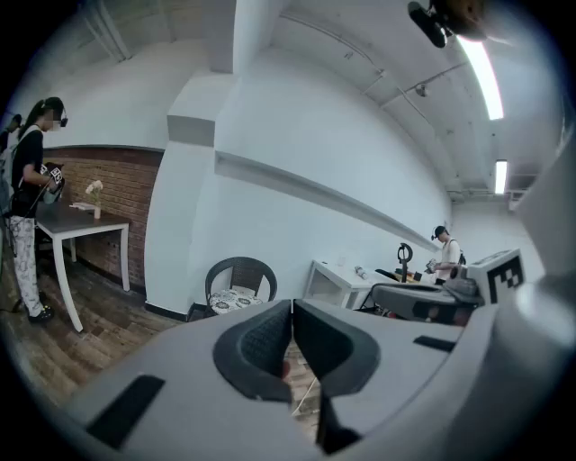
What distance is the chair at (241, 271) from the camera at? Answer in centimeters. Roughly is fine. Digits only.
112
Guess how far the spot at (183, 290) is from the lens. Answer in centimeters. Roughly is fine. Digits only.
88
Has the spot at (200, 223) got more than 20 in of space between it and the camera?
yes
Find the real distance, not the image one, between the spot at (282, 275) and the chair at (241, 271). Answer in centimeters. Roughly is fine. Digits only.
41
